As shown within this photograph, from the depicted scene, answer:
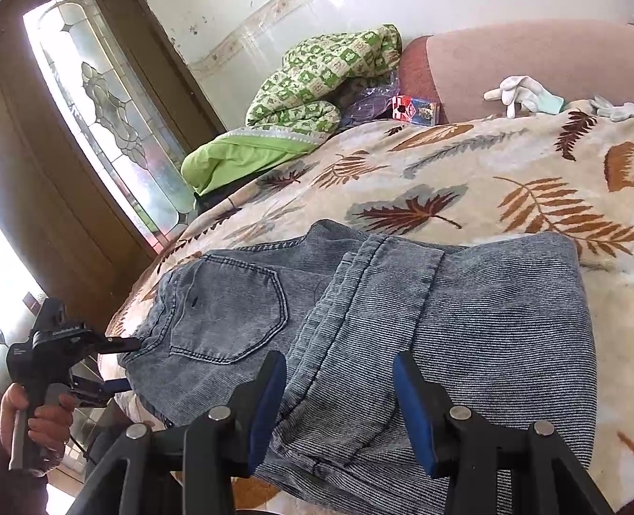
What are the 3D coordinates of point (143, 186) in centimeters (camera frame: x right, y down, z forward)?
(-67.8, -28.7, 97.4)

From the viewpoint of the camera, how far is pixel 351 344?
0.578ft

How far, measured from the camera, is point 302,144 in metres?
0.645

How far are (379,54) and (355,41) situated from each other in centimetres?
7.1

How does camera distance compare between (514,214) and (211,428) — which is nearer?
(211,428)

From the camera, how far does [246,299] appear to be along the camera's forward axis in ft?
0.889

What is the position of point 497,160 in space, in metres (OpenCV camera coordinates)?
(0.235, -0.135, 0.317)

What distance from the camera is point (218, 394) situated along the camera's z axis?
0.194 m

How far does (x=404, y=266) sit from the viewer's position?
20.0 cm

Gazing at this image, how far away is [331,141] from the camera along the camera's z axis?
0.653 metres

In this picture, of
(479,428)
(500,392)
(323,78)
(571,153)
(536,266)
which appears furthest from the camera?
(323,78)

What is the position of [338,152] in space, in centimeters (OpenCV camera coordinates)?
(4.5, -23.0, 61.2)

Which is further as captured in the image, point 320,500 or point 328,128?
point 328,128

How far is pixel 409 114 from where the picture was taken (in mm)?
589

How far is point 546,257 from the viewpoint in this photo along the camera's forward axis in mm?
142

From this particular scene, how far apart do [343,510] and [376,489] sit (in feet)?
0.089

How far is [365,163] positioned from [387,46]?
39.1 centimetres

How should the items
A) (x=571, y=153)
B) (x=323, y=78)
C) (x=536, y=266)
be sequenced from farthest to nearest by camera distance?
(x=323, y=78) → (x=571, y=153) → (x=536, y=266)

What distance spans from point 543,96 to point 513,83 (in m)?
0.066

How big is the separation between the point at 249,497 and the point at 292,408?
8.0cm

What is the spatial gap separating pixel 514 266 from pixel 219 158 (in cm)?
69.8

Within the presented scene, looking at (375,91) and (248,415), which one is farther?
(375,91)

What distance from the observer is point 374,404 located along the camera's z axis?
0.465ft
